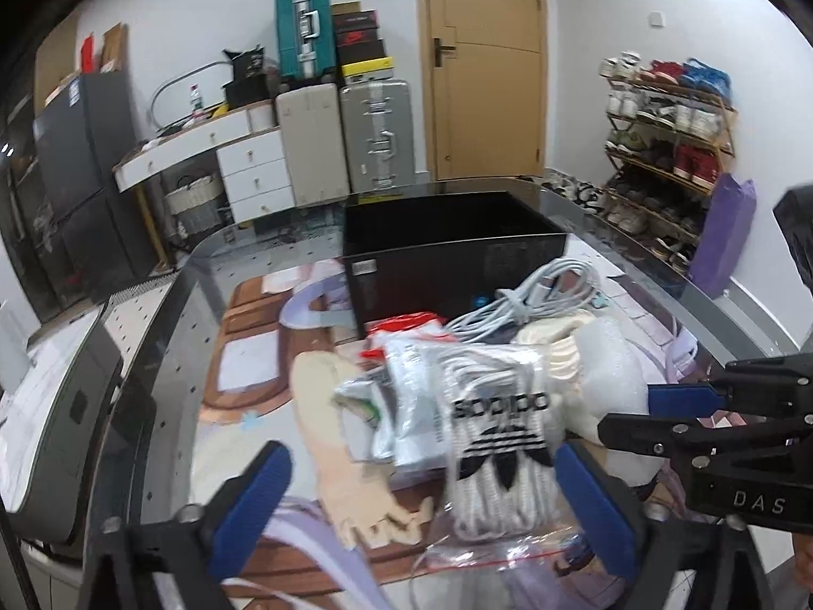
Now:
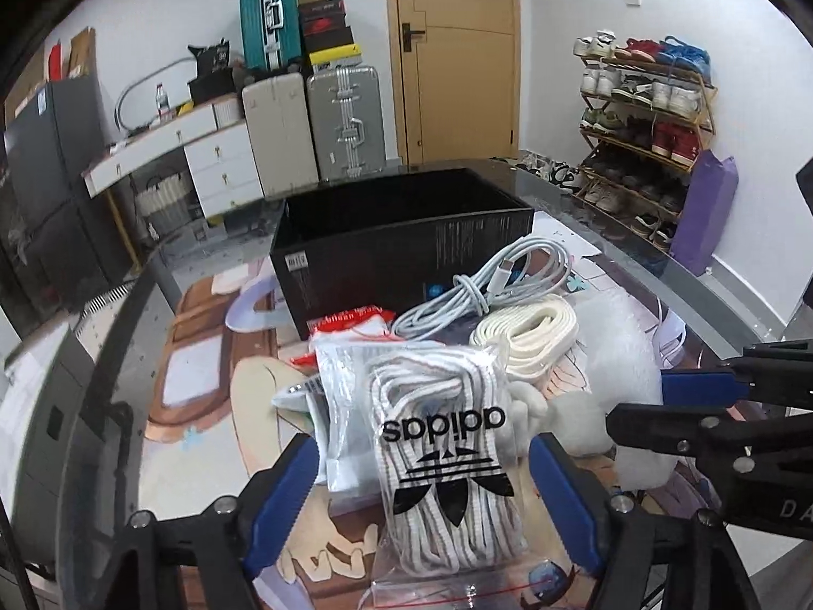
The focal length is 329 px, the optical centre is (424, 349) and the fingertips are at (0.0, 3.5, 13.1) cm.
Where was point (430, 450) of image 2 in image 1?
[489, 426]
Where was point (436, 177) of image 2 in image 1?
[480, 199]
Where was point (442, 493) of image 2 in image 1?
[496, 463]
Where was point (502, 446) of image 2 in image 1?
[546, 425]
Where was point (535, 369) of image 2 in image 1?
[567, 371]
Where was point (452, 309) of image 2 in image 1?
[497, 317]
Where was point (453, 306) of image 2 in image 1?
[498, 315]
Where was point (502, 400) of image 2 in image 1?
[547, 389]
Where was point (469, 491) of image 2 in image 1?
[518, 462]
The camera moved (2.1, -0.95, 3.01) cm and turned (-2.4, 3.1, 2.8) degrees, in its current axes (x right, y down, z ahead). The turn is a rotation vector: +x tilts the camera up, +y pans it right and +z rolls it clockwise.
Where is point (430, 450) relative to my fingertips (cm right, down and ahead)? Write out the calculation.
In image 1: (489, 426)
Lens distortion: too large to triangulate
Depth ≈ 11.6 cm
Right of the camera = (x - centre x) × depth / focal length = (430 - 424) × 11.6 / 329 = 0.2 cm
Down from the camera = (y - centre y) × depth / focal length = (450 - 349) × 11.6 / 329 = 3.6 cm
From the fingertips = (right, down, depth) - fingertips = (0.2, 3.6, 11.6) - (0.0, 3.5, 13.1) = (0.2, 0.1, -1.5) cm
Is that point where the fingertips would close? yes
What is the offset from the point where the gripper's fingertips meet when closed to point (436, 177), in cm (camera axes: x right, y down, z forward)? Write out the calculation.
In image 1: (480, 199)
Lens distortion: too large to triangulate
Depth ≈ 26.3 cm
Right of the camera ≈ 1.1 cm
Down from the camera ≈ -15.2 cm
From the fingertips = (right, down, depth) - fingertips = (1.1, -15.2, 26.3) - (0.0, 3.5, 13.1) = (1.1, -18.7, 13.2) cm
Is that point where the fingertips would close? no
